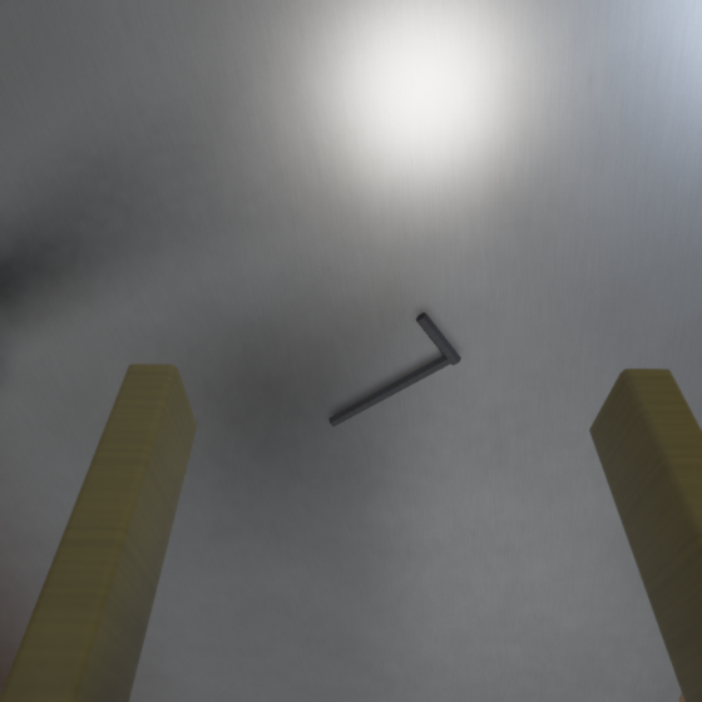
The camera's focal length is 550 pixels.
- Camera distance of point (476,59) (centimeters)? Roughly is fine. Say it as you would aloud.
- Sixteen centimetres.
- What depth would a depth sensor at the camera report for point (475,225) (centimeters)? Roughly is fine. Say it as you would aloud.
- Nineteen centimetres.
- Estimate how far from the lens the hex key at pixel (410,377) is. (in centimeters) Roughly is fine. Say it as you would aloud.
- Twenty-two centimetres.
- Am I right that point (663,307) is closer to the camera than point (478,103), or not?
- No.
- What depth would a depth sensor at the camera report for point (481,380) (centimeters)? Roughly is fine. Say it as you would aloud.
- Twenty-two centimetres.
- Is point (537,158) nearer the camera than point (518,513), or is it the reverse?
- Point (537,158).
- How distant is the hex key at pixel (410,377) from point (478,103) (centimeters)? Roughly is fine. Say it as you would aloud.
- Ten centimetres.
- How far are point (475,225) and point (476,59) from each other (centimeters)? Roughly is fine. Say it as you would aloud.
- Five centimetres.
